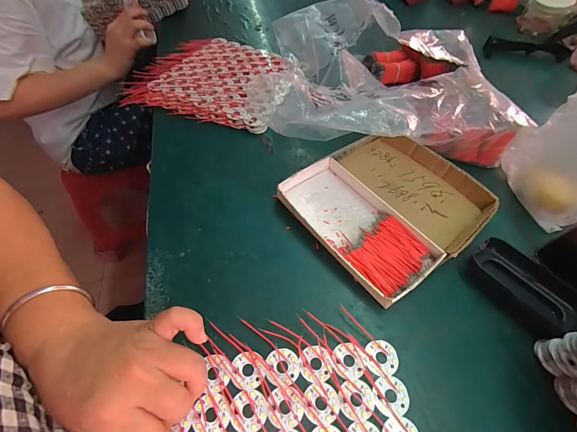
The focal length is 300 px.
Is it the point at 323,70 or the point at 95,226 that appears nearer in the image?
the point at 323,70

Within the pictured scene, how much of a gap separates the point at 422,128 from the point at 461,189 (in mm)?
98

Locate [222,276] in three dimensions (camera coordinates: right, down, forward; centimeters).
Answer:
(-7.1, 6.5, 32.3)

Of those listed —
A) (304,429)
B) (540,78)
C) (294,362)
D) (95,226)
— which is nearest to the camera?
(304,429)

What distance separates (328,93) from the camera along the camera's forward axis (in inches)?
16.78

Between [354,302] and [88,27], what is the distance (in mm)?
800

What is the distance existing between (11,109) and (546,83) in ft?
3.354

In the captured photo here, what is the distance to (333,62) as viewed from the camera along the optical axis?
1.516ft

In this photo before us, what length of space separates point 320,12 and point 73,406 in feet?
1.905

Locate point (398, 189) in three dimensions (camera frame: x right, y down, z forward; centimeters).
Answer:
(14.3, -3.5, 39.3)

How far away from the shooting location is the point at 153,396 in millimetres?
203

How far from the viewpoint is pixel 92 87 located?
62.2 cm

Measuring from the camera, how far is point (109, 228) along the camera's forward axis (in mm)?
1113

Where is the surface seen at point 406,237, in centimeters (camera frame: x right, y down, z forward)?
(13.5, 2.4, 34.6)

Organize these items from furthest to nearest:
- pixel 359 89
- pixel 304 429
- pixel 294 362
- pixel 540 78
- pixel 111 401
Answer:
pixel 540 78
pixel 359 89
pixel 294 362
pixel 304 429
pixel 111 401

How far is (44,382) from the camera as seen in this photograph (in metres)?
0.208

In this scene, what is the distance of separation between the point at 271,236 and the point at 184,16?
0.584m

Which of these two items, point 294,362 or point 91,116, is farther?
point 91,116

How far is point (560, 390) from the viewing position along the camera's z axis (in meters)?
0.266

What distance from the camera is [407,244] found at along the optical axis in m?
0.340

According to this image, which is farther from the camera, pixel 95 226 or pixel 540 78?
pixel 95 226

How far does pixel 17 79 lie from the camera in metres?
0.565

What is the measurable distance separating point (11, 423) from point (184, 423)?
0.115 metres
